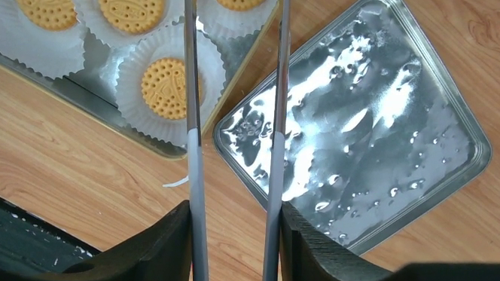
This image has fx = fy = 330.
Query: A hand sweeping in sideways from the left side of the frame would come level with which one first, the cookie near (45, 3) or the white paper cup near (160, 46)?
Result: the cookie
Query: To correct an aim that landed on the white paper cup when the cookie was the target, which way in the image should it move, left or right?
Result: left
Query: Once the picture is rotated 180 degrees, which would have the larger top-origin y pixel value, the cookie or the white paper cup?
Result: the cookie
